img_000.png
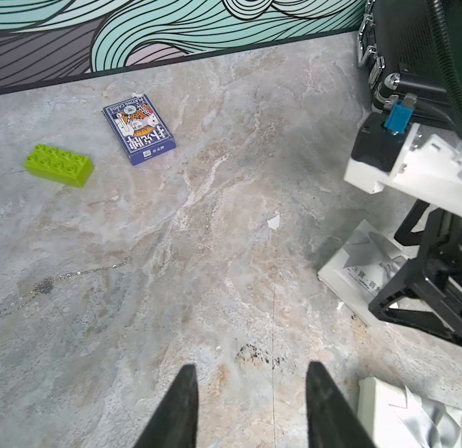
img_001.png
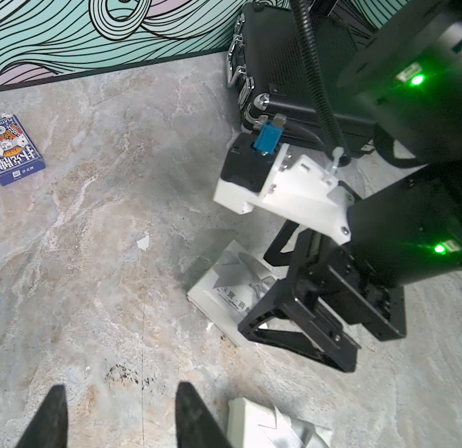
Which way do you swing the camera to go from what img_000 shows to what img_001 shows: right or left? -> right
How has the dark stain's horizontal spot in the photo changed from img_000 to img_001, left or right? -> left
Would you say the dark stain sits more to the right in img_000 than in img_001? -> yes
